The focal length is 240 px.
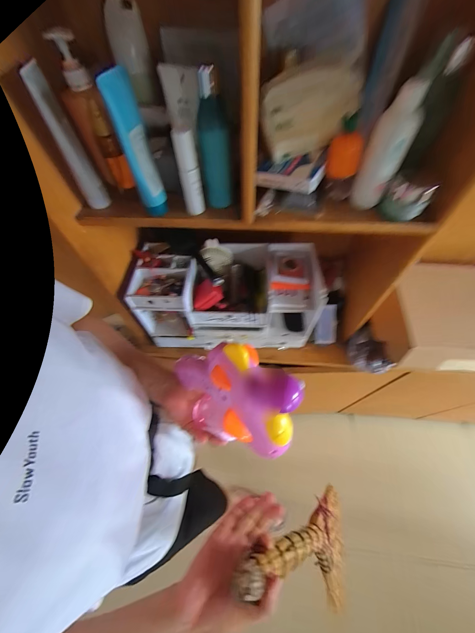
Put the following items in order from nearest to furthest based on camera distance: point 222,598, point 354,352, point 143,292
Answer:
point 222,598 → point 143,292 → point 354,352

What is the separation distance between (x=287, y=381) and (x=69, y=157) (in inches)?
17.63

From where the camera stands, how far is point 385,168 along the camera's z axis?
341 mm

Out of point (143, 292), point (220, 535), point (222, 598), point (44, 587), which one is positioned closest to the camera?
point (44, 587)

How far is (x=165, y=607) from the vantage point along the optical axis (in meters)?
0.267

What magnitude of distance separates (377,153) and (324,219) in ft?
0.355

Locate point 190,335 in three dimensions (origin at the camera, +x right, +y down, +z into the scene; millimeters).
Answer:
(-134, 55, 670)

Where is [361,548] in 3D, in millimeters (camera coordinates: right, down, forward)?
(539, 1006, 1023)

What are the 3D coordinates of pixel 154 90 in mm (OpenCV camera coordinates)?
(-143, -390, 406)

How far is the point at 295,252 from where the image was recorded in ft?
2.006

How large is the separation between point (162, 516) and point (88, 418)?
0.287 meters

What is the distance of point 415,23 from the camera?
341 mm

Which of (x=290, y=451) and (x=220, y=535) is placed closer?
(x=220, y=535)

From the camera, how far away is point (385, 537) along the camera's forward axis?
3.310 feet

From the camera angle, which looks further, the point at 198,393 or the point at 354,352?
the point at 354,352

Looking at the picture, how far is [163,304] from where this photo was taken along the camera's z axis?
21.75 inches

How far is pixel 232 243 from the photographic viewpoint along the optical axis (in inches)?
24.05

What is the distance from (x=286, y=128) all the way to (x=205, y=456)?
129.6 centimetres

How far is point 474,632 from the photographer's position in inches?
34.41

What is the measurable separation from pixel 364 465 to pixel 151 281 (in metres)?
1.179

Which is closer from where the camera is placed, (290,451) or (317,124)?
(317,124)

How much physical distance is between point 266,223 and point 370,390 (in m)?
0.798

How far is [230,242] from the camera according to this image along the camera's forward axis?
1.988ft
